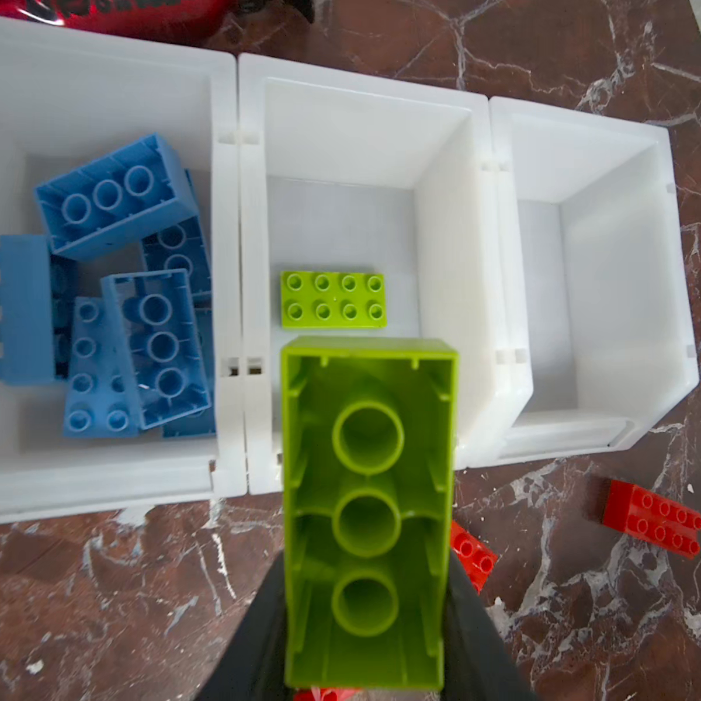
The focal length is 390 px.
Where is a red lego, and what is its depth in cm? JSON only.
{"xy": [642, 514], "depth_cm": 27.4}
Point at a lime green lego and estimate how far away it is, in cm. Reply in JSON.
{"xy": [385, 634], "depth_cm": 7.4}
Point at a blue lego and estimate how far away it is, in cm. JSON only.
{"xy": [124, 195], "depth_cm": 18.0}
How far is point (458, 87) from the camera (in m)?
0.289
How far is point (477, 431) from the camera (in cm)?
20.0
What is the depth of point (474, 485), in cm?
26.1
